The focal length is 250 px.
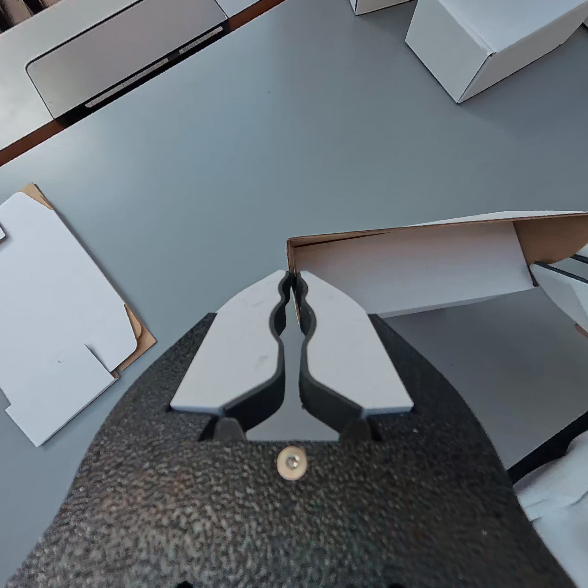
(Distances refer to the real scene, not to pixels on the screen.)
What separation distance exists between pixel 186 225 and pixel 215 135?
0.12 m

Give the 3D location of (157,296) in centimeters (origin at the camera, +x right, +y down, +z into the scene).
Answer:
(-15.0, 0.3, 27.1)

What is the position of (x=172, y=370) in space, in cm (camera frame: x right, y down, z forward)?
(-3.6, 2.2, 7.2)

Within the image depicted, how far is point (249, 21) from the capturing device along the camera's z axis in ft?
1.07

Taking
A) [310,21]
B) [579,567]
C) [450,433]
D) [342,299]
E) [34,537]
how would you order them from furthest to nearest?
[310,21] > [34,537] > [579,567] > [342,299] > [450,433]

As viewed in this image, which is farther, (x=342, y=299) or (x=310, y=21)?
(x=310, y=21)

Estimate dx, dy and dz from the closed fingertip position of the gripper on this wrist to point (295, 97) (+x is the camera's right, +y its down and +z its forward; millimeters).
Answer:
(2, -228, 157)

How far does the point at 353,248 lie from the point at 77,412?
31.3 centimetres

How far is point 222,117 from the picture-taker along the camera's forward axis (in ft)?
0.98

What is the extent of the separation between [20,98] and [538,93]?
2.077 ft

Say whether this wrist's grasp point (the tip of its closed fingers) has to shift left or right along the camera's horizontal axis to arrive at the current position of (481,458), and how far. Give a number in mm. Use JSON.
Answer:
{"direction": "right", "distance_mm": 41}

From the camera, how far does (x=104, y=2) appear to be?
0.33 m

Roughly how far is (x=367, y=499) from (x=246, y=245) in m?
0.26

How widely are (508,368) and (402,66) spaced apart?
36.5 centimetres

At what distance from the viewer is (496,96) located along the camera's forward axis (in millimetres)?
290

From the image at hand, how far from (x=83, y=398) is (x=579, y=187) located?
574mm

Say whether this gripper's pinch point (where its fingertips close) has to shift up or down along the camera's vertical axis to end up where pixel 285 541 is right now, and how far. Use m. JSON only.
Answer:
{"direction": "down", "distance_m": 0.051}

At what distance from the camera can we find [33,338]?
26.4 cm

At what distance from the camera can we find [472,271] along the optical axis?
15.7cm

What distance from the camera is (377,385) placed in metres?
0.07

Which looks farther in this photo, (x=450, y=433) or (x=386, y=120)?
(x=386, y=120)

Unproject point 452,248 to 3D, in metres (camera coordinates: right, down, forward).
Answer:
(0.102, -0.029, 0.159)

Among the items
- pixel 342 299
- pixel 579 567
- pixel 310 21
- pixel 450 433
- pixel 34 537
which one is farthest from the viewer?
pixel 310 21

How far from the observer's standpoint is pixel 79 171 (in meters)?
0.29

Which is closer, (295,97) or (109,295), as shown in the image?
(109,295)

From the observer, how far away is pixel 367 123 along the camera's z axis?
11.49 inches

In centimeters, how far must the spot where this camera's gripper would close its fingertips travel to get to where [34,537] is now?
36.7
